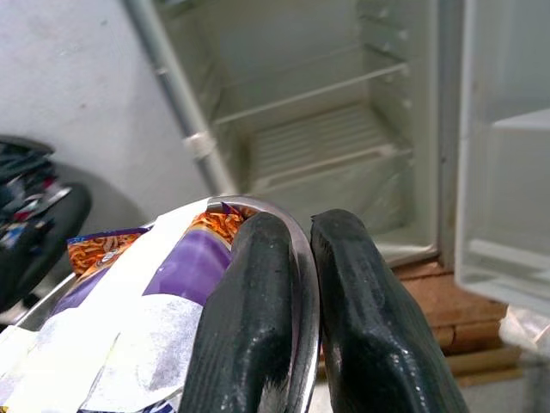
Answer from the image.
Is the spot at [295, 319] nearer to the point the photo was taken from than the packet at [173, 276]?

yes

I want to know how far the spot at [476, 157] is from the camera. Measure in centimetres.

around 46.6cm

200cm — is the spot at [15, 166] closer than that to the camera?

yes

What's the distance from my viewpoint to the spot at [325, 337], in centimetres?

around 7.4cm

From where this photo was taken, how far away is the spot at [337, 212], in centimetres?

around 9.2cm

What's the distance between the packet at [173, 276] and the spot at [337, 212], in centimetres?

around 5.8cm

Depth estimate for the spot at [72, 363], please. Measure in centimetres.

around 10.1cm

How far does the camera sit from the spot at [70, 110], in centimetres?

around 99.2cm

